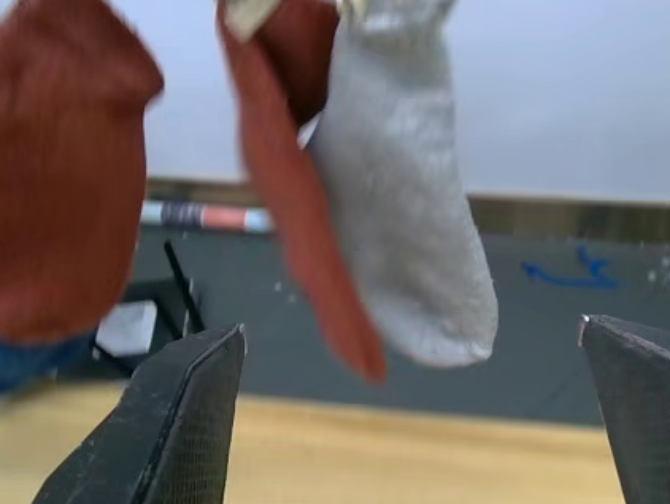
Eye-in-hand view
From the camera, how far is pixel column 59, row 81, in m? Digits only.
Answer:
0.214
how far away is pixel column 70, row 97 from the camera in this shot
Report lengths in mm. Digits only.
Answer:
219
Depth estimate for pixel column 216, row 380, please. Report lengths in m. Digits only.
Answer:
0.086
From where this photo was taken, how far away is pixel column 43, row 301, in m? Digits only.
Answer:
0.261
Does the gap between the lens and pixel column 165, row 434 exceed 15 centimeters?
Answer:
nope
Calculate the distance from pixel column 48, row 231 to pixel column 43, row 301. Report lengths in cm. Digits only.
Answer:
3.4
